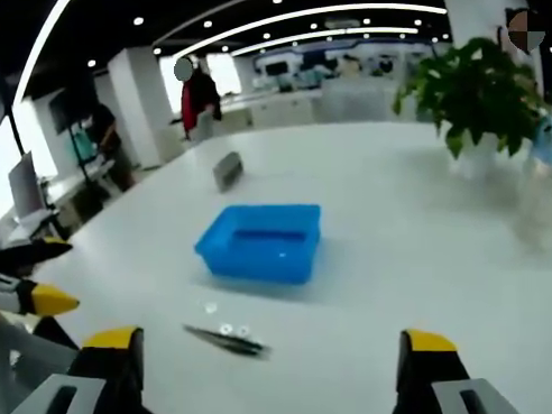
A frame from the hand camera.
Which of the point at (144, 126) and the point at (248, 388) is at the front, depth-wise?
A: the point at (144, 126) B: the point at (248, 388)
B: the point at (248, 388)
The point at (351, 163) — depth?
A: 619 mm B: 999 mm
A: 619 mm
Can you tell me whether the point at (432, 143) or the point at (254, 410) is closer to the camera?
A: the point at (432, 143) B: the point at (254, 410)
B: the point at (254, 410)
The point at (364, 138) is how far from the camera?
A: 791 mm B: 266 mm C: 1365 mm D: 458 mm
A: 791 mm
